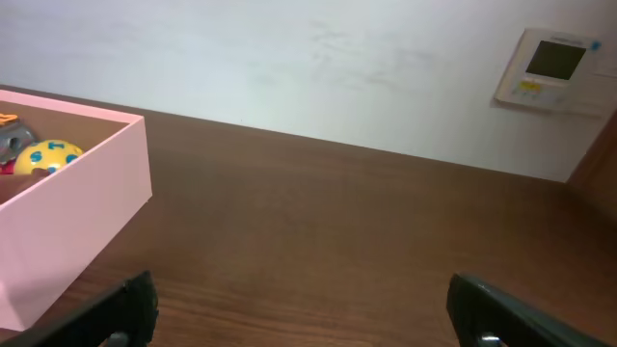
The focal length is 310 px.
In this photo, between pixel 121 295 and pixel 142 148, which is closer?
pixel 121 295

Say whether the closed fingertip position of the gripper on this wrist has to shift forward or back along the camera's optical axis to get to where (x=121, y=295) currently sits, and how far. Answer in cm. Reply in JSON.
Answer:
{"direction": "back", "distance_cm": 1.7}

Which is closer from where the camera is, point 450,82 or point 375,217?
point 375,217

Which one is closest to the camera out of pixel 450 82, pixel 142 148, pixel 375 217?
pixel 142 148

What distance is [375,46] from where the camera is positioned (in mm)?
538

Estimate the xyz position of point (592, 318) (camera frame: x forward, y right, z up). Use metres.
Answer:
(0.335, 0.309, -0.158)

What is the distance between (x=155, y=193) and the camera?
39.2cm

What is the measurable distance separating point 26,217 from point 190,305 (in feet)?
0.45

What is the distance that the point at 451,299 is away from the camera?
9.5 centimetres

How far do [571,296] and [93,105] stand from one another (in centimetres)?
78.9

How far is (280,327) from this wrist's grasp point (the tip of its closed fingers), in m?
0.20

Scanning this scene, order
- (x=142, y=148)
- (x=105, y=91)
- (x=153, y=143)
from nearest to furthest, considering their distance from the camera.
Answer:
(x=142, y=148)
(x=153, y=143)
(x=105, y=91)

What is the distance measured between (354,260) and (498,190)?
14.73 inches

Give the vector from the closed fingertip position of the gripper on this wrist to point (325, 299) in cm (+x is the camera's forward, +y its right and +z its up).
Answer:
(20.3, 1.9, -8.6)

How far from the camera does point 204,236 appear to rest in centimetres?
34.2

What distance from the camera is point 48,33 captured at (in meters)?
0.55

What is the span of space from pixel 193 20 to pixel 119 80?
0.19m

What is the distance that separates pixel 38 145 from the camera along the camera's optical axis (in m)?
0.32

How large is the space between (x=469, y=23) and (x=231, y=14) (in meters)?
0.40

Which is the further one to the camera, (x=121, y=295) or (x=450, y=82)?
(x=450, y=82)

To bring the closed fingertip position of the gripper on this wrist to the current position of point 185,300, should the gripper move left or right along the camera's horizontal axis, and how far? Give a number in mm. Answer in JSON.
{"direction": "left", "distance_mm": 105}

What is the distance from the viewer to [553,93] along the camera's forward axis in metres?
0.56

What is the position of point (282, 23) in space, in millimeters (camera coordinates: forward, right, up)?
(527, -38, 252)

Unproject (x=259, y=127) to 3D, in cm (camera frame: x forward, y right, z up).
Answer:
(62.4, -9.1, 8.9)

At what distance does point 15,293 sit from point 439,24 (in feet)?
2.01

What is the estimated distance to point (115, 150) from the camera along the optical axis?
29.2cm

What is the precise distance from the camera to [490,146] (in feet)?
2.03
